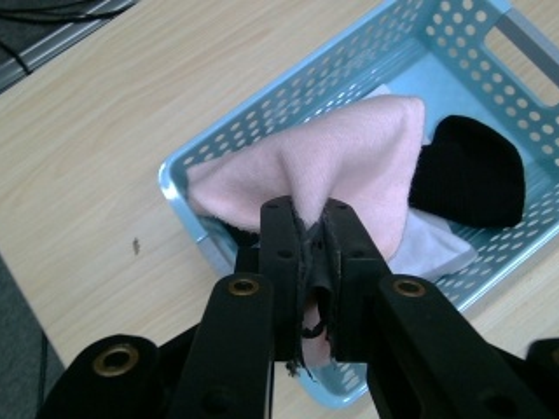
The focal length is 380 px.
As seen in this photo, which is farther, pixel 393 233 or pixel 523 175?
pixel 523 175

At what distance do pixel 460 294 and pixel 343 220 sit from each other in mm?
209

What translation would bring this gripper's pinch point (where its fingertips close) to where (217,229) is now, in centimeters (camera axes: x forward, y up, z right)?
(19.4, -1.0, -5.8)

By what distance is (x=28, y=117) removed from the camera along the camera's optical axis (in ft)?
1.23

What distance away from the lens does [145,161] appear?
36.3cm

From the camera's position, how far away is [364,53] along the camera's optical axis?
13.21 inches

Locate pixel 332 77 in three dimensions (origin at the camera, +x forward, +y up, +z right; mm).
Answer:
(335, 117, 47)

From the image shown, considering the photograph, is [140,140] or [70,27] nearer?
[140,140]

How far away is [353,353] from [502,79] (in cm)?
33.4

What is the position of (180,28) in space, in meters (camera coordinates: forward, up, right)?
(0.389, 0.188, -0.103)

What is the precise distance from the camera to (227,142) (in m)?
0.31

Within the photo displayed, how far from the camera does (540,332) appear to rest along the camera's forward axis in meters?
0.33

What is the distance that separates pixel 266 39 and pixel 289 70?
4.76 inches

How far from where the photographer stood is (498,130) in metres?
0.36

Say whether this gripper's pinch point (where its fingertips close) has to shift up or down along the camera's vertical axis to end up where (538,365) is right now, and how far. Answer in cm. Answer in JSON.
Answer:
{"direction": "down", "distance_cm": 1.7}

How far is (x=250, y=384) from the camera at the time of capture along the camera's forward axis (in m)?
0.05

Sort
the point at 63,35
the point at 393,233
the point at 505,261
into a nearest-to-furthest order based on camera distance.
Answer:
1. the point at 393,233
2. the point at 505,261
3. the point at 63,35

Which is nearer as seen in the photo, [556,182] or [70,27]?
[556,182]

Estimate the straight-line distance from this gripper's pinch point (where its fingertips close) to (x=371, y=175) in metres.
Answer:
0.03

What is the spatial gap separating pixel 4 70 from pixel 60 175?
1.01m

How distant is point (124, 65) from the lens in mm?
382

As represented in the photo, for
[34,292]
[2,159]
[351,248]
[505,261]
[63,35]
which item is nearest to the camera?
[351,248]

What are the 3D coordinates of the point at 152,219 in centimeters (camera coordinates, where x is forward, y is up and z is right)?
(35.3, -0.9, -12.0)

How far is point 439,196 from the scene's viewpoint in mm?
308

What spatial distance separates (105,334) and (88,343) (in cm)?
1.7

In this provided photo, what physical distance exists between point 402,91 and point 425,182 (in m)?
0.11

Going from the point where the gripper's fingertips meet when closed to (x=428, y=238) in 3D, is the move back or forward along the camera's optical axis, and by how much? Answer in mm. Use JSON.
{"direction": "forward", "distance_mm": 189}
